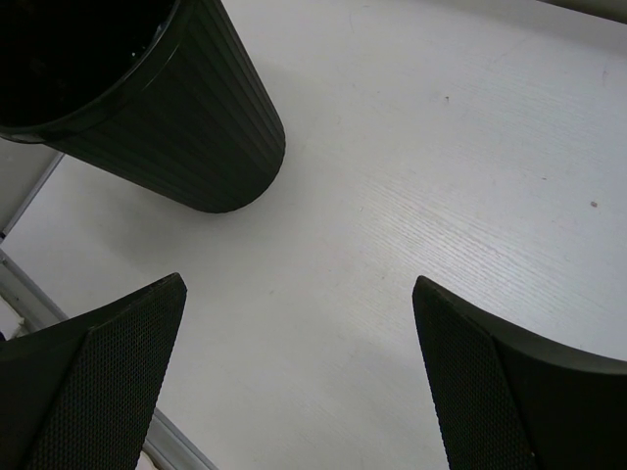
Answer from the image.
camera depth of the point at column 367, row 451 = 40.5 centimetres
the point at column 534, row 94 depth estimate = 45.0 centimetres
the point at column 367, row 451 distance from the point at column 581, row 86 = 47.5 centimetres
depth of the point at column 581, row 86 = 43.6 centimetres
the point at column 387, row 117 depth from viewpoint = 49.4 centimetres
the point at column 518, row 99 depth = 45.3 centimetres
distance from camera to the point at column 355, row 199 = 47.9 centimetres
